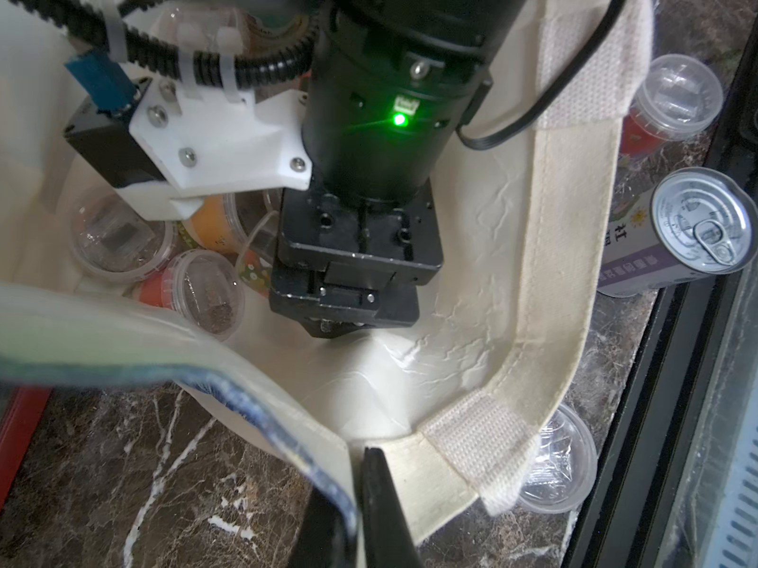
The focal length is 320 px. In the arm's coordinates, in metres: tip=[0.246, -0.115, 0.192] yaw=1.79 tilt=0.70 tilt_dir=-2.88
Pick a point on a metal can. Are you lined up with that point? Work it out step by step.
Metal can: at (683, 233)
Going straight down, the gripper lands at: (359, 397)
Gap right in the picture ≈ 0.229 m
Gap up in the picture ≈ 0.110 m
Picture right, in the arm's axes = (cos(yaw), sin(yaw)) = (cos(1.79), sin(1.79)) = (-0.217, 0.976)
Picture up, in the arm's axes = (-sin(yaw), cos(yaw)) = (-0.976, -0.217)
Move = gap right × picture right + gap up × picture up = 0.229 × (-0.217, 0.976) + 0.110 × (-0.976, -0.217) = (-0.157, 0.200) m
New position = tip + move = (0.246, -0.115) + (-0.157, 0.200) = (0.089, 0.085) m
Distance to move = √((-0.157)² + 0.200²) = 0.254 m
Lined up (within 0.02 m)? 0.254 ≥ 0.02, so no
